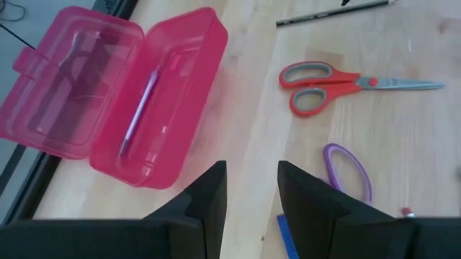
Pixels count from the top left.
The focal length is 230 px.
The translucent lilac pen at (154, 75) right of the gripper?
no
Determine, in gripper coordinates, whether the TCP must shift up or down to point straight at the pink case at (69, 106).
down
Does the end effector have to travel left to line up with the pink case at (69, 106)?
yes
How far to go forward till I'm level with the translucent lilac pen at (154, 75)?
25.0 cm
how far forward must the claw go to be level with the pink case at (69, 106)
23.0 cm
